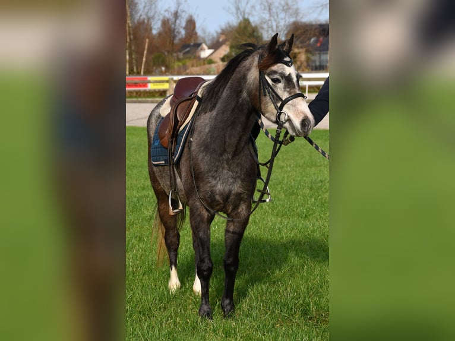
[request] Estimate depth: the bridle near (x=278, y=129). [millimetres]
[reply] 4734
